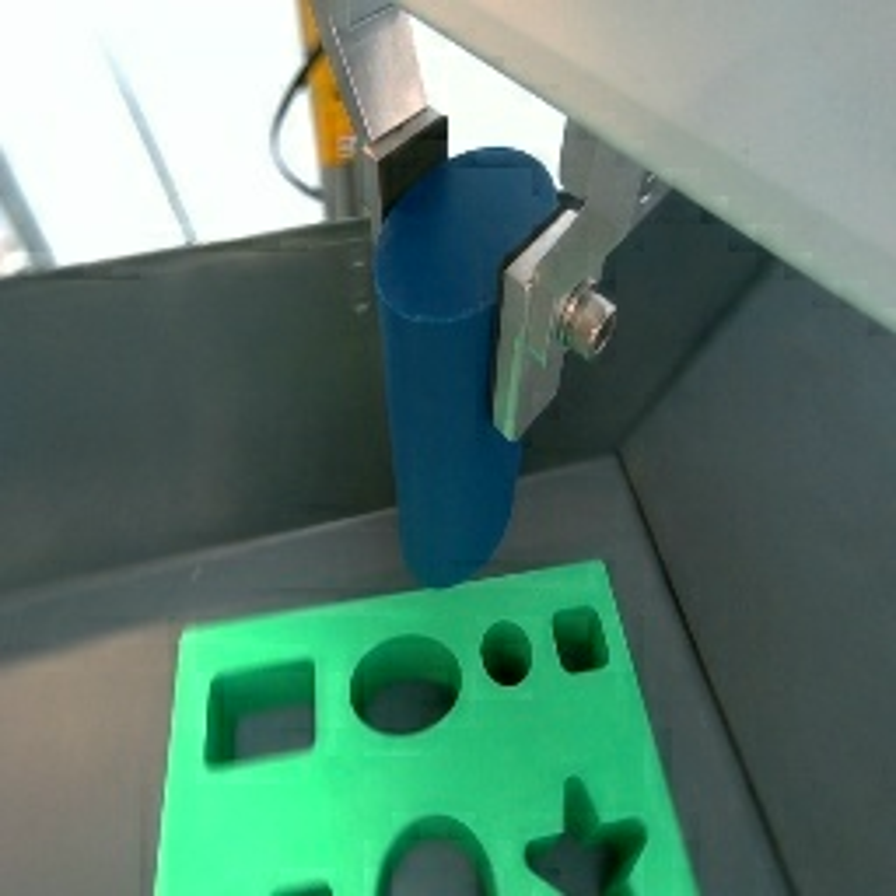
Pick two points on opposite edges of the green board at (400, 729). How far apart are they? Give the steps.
Actual span ≈ 23.0 cm
Edge pixels: (173, 729), (649, 729)
Span in the image = 649 - 173 = 476 px
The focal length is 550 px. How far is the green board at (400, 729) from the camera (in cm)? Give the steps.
Distance from the camera = focal length × actual span / span in the image = 550 × 23.0 / 476 = 26.6 cm
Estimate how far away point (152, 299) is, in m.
0.281
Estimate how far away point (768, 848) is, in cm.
28.6
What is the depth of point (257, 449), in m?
0.335
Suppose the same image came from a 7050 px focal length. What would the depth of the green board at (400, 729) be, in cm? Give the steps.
Distance from the camera = focal length × actual span / span in the image = 7050 × 23.0 / 476 = 340.7 cm
